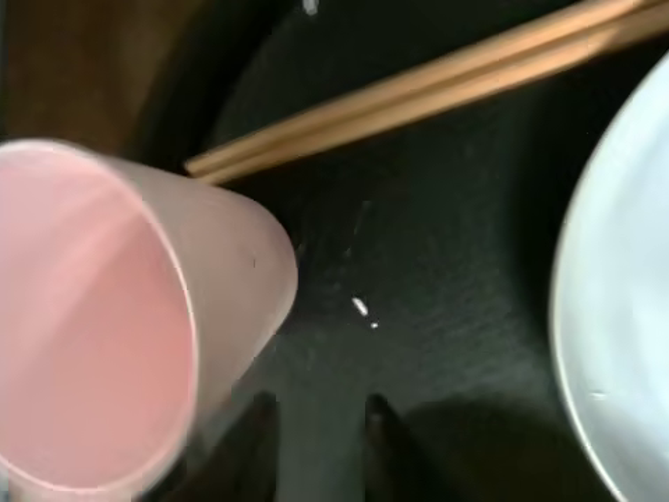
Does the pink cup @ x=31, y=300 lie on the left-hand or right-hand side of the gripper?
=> left
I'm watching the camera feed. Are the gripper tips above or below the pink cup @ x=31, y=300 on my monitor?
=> below
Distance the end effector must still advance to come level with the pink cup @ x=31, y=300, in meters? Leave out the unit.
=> 0.026
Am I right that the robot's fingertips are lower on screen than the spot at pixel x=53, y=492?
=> no
